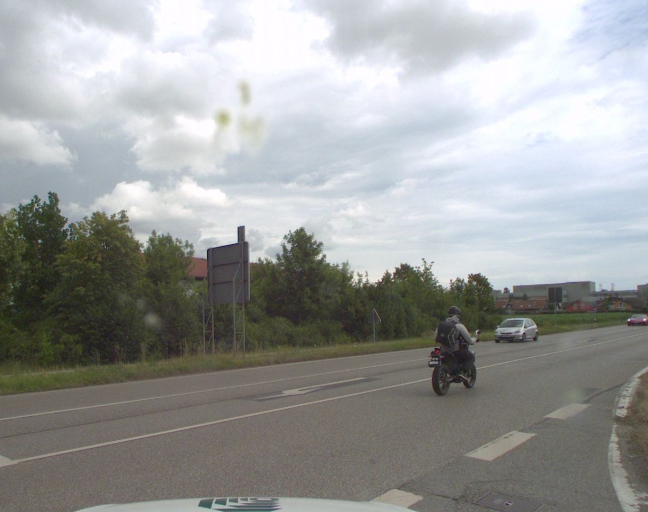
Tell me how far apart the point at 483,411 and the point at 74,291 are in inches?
890

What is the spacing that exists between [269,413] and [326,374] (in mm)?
6669

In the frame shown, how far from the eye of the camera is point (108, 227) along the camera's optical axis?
23.2m

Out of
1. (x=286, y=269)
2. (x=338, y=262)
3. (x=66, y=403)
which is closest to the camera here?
(x=66, y=403)

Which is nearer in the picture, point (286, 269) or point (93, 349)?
point (93, 349)

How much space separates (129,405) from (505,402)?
22.9 feet

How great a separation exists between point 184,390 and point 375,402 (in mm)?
4623

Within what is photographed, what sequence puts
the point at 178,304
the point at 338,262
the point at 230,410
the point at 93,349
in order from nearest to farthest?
the point at 230,410
the point at 93,349
the point at 178,304
the point at 338,262

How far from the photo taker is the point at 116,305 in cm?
2155

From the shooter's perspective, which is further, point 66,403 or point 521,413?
point 66,403

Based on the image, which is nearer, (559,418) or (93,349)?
(559,418)

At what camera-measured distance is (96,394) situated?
10.7m

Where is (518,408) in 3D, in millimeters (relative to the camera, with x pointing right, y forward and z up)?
(3042, 8472, -2458)

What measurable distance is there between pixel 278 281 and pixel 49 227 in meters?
15.5

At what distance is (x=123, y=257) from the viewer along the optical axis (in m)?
23.7

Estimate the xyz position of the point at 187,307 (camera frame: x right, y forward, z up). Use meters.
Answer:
(-7.17, 24.66, -2.61)

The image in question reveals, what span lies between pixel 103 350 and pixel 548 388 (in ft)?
57.9

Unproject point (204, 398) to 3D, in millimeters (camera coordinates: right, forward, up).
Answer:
(-2544, 9855, -2943)

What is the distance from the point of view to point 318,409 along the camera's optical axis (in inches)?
336

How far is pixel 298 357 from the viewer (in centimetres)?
2003

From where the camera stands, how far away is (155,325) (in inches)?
924

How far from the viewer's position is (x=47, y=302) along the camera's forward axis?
24.6 m

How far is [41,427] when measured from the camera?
6901 millimetres
